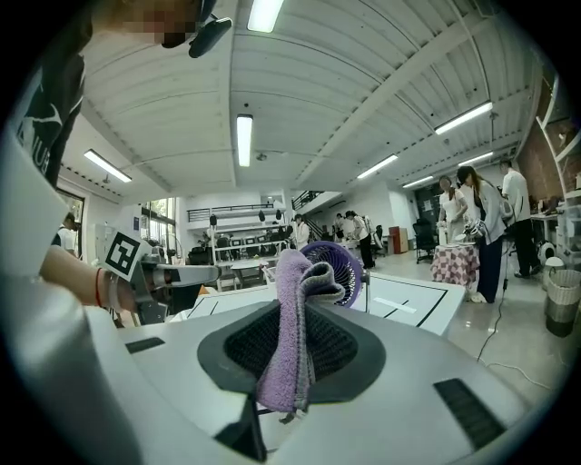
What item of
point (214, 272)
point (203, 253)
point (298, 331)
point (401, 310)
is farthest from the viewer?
point (203, 253)

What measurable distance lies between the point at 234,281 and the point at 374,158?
15.130ft

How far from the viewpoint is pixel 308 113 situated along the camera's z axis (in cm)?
176.2

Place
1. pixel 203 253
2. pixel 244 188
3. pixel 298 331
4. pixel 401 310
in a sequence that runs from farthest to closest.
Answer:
1. pixel 244 188
2. pixel 203 253
3. pixel 401 310
4. pixel 298 331

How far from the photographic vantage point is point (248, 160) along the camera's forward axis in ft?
7.444

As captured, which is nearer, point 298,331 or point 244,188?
point 298,331

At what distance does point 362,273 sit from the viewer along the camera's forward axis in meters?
0.239

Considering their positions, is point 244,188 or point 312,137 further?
point 244,188

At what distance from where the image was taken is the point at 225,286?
2963 mm

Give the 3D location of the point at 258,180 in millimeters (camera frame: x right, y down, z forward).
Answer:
(-1054, -1602, 3905)

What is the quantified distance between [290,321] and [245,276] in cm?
306.3

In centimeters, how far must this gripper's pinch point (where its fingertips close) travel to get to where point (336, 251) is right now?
18.8

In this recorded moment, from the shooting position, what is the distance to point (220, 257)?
3.410 meters

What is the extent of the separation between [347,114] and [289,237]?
293.9cm

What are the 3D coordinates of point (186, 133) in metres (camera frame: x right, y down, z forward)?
(-1.758, -1.655, 1.609)

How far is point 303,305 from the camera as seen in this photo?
97 millimetres

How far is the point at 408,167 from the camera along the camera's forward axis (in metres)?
3.513

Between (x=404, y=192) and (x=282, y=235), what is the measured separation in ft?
16.955

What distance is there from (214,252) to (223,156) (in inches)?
83.58

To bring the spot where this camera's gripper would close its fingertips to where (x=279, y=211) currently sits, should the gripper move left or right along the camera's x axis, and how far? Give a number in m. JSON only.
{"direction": "left", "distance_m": 0.349}

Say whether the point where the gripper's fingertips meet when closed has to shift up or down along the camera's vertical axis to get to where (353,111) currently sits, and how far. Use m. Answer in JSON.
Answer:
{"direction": "up", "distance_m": 2.059}

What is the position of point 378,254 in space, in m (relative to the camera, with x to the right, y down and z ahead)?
(3.105, 0.782, 4.528)

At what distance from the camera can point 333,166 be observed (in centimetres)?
355.5

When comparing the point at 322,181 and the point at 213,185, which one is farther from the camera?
the point at 322,181

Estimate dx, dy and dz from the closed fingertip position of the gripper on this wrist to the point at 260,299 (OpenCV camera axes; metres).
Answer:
(-0.118, 0.202, 0.388)

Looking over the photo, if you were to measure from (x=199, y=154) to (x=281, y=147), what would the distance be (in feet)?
5.640

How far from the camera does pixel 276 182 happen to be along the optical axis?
13.473 ft
